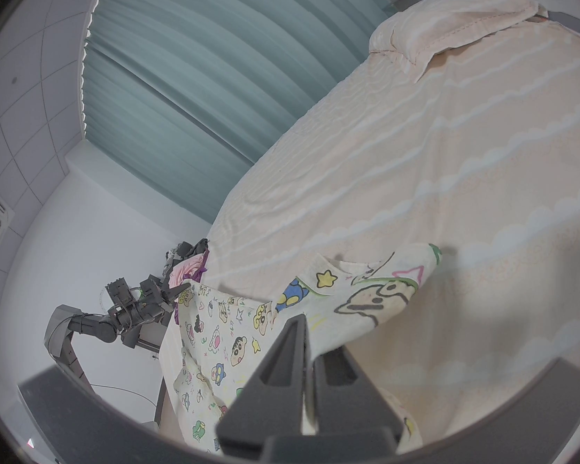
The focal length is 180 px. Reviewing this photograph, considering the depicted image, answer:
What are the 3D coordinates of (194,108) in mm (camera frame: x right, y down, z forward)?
(-860, -1064, 1271)

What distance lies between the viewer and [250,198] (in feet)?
2.526

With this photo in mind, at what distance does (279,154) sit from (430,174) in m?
0.741

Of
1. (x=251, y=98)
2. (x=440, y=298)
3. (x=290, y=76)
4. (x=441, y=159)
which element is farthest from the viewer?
(x=251, y=98)

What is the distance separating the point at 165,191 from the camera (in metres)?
2.295

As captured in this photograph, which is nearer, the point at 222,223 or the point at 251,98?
the point at 222,223

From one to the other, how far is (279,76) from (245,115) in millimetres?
437

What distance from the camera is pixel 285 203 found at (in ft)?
1.335

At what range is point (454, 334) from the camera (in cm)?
8.0

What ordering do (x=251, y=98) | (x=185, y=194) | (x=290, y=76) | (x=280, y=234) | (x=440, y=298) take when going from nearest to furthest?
(x=440, y=298), (x=280, y=234), (x=290, y=76), (x=251, y=98), (x=185, y=194)

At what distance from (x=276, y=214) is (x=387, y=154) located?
0.272 m

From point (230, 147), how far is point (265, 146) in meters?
0.359

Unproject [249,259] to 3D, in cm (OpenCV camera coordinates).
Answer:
(-9.3, 6.4, 41.4)

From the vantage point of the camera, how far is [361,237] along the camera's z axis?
0.618ft

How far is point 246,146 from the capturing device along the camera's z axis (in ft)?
5.039

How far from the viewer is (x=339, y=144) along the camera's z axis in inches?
13.50

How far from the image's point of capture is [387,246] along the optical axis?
15.6 centimetres

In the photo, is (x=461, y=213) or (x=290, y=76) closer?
(x=461, y=213)

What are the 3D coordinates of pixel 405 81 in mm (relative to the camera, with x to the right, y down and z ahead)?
(234, -309, 252)

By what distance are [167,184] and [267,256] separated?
2.554 m

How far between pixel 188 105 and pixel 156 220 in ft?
5.786

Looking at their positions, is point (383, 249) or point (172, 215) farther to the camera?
point (172, 215)

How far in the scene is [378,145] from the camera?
0.238 meters
